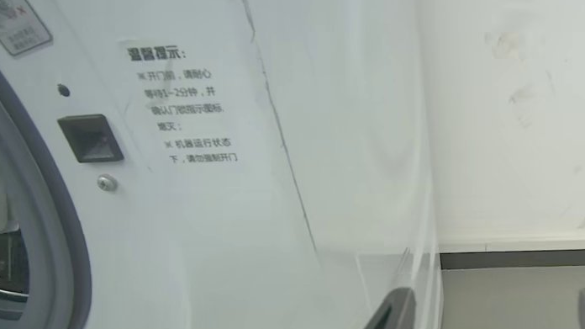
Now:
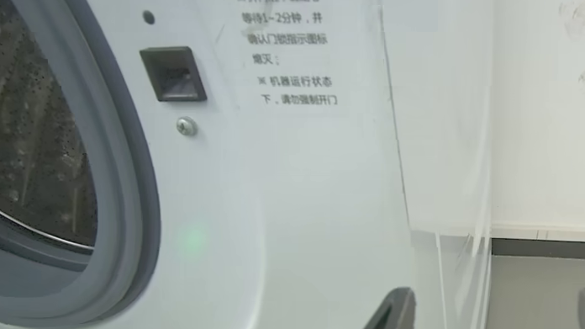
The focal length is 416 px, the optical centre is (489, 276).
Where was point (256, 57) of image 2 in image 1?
[161, 125]
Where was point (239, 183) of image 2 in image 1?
[161, 229]
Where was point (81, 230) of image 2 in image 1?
[16, 276]
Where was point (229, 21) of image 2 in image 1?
[134, 96]
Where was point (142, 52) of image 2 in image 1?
[60, 121]
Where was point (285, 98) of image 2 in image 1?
[190, 157]
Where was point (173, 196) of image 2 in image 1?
[100, 245]
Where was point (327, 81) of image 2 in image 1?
[226, 141]
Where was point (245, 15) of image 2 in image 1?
[147, 91]
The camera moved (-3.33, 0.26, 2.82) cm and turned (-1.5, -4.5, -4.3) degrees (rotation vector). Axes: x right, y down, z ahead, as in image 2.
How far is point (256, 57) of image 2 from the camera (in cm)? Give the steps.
Same point in image 1: (161, 125)
Lens distortion: too large to triangulate
Estimated depth ~ 15.0 cm
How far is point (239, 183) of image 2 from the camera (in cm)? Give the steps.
Same point in image 1: (161, 229)
Lens distortion: too large to triangulate
Estimated depth ~ 20.3 cm
